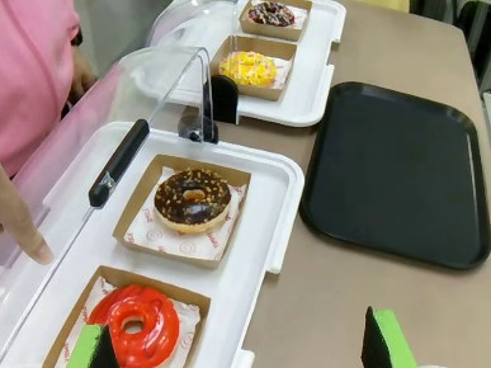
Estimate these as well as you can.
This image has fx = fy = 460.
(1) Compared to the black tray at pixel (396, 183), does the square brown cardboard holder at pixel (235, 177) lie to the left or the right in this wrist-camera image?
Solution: left
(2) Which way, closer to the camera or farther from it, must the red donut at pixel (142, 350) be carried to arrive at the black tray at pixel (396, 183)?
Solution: farther
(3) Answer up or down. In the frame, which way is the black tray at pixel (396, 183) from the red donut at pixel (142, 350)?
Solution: up
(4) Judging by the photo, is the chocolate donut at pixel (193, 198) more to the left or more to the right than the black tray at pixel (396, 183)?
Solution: left
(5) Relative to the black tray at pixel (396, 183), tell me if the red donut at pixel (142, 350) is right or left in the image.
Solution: left
